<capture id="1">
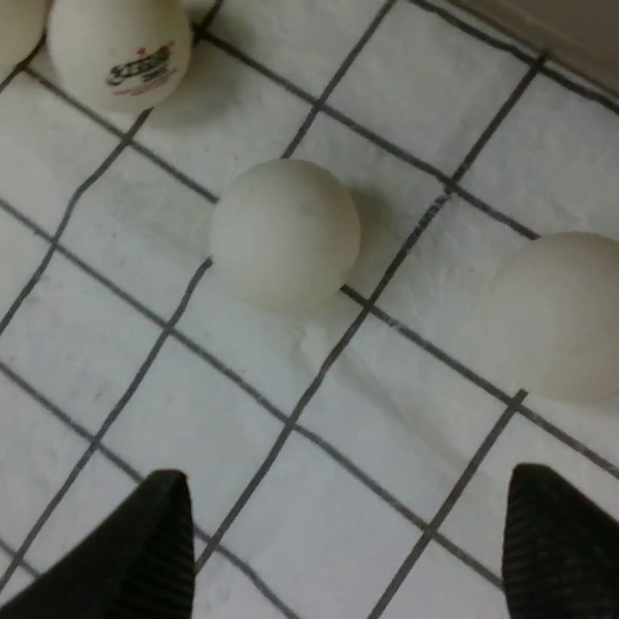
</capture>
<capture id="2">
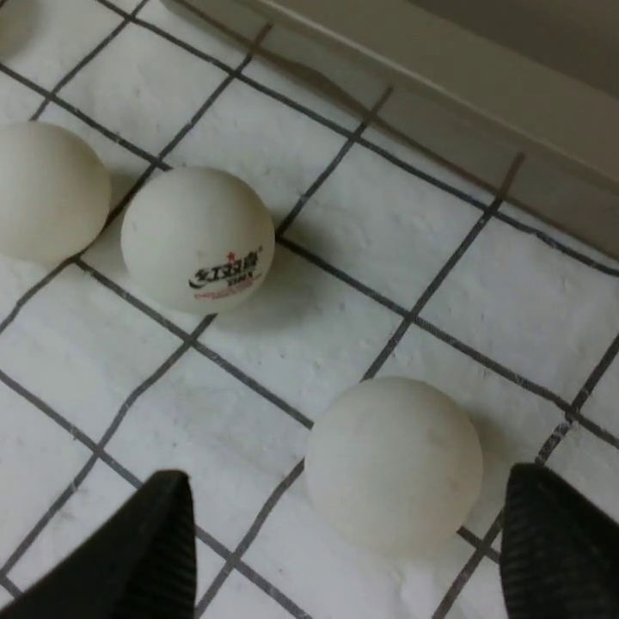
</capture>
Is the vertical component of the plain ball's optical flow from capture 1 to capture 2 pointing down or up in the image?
down
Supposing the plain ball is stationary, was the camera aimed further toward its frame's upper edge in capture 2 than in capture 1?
yes
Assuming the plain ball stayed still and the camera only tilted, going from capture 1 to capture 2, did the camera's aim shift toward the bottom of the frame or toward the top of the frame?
toward the top of the frame
